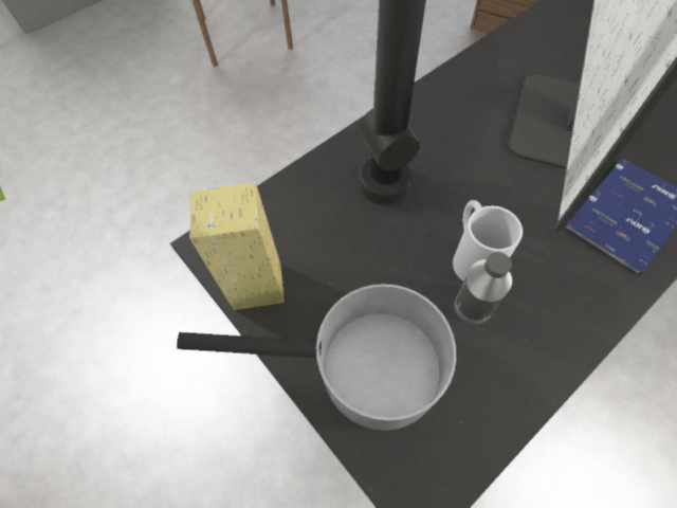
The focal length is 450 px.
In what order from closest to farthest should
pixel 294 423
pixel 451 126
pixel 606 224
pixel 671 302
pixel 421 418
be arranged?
1. pixel 421 418
2. pixel 606 224
3. pixel 451 126
4. pixel 294 423
5. pixel 671 302

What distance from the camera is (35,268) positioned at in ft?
5.54

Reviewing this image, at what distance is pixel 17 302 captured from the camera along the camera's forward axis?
1.62 meters

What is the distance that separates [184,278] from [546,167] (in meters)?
1.28

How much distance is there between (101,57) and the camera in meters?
2.27

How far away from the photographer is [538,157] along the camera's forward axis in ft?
2.62

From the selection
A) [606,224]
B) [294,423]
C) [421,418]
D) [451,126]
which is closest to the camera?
[421,418]

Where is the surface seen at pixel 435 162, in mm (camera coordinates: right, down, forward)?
(174, -164, 814)

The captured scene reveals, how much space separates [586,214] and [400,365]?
401 millimetres

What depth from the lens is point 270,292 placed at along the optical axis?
65.2cm

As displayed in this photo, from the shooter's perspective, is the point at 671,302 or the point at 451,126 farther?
the point at 671,302

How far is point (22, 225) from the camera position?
1785 mm

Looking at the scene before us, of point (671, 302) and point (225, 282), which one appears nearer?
point (225, 282)

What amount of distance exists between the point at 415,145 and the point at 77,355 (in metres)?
1.40

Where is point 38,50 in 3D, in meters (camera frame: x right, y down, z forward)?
(-1.529, -1.038, 2.310)

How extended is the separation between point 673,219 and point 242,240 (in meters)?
0.68

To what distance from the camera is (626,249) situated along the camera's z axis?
0.70m

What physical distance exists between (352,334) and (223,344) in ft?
0.64

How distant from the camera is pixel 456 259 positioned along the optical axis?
2.262ft

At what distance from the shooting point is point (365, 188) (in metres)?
0.76

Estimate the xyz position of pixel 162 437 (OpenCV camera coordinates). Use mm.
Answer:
(-539, 562, 1387)

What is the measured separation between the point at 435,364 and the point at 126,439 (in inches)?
45.82
